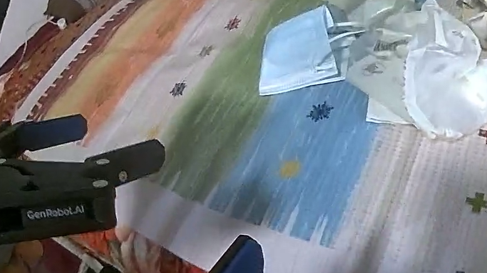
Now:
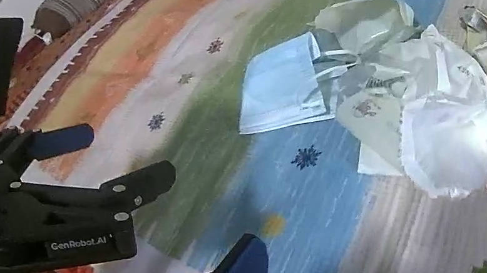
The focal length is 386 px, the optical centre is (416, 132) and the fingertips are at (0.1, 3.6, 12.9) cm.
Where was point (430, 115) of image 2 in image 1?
[429, 64]
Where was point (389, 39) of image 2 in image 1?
[393, 13]
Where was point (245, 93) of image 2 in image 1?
[264, 59]
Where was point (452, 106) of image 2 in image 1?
[448, 57]
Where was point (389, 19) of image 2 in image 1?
out of view
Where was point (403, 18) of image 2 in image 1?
out of view
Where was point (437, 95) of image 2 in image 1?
[435, 46]
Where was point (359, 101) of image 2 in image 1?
[367, 63]
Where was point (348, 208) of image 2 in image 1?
[357, 151]
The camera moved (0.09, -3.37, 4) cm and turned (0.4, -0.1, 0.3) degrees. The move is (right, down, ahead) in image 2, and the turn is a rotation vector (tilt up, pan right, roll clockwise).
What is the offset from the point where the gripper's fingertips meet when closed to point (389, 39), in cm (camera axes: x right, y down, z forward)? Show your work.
Match in image 1: (393, 13)
Lens distortion: too large to triangulate
Depth ~ 34.0 cm
Right of the camera ~ -2.4 cm
Down from the camera ~ -8.4 cm
Offset = (right, down, depth) - fingertips = (-2.4, -8.4, 34.0) - (0.1, 3.6, 12.9) = (-2.5, -12.0, 21.1) cm
Would the fingertips close on that exact spot? no
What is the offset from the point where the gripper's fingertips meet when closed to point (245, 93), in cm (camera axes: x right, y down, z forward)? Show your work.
Match in image 1: (264, 59)
Lens distortion: too large to triangulate
Depth ~ 30.9 cm
Right of the camera ~ -14.9 cm
Down from the camera ~ -3.4 cm
Offset = (right, down, depth) - fingertips = (-14.9, -3.4, 30.9) - (0.1, 3.6, 12.9) = (-15.0, -7.0, 18.0) cm
Would the fingertips close on that exact spot? no
